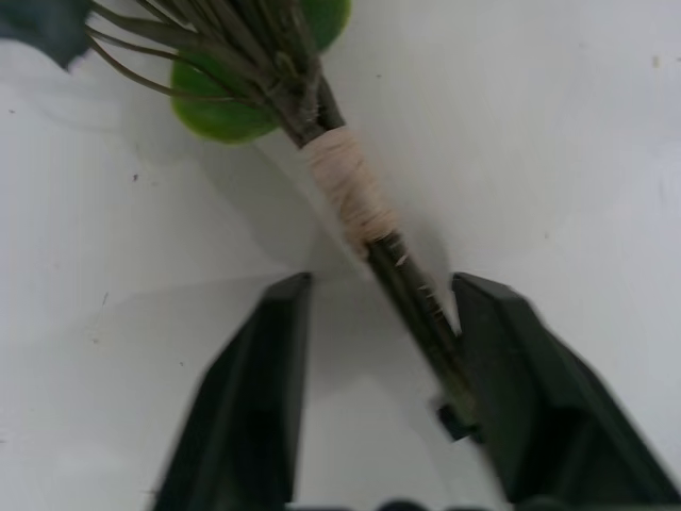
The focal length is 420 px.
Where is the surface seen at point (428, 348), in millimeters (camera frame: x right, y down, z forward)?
(21, 22, 102)

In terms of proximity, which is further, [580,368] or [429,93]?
[429,93]

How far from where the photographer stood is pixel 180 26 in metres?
0.091

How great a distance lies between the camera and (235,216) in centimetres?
10.8

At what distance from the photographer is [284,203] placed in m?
0.108

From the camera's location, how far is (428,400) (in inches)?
4.39

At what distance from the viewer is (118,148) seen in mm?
105

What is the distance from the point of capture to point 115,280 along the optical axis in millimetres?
113

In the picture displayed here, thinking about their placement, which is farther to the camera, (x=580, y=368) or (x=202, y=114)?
(x=202, y=114)

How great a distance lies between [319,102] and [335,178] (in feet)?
0.056

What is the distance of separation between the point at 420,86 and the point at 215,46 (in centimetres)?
5.0

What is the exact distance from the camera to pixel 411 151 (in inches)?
4.19

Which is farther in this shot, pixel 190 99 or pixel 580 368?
pixel 190 99

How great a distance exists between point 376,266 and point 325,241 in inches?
0.65

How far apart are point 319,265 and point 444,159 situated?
0.043 metres

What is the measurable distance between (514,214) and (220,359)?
8.4cm

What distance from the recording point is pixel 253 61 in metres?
0.090

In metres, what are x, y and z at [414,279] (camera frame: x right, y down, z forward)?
(0.017, 0.005, 0.100)

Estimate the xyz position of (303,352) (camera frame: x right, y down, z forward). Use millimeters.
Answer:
(-9, 22, 98)

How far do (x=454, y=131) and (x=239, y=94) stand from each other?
0.054 metres

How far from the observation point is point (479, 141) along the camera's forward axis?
0.361 feet
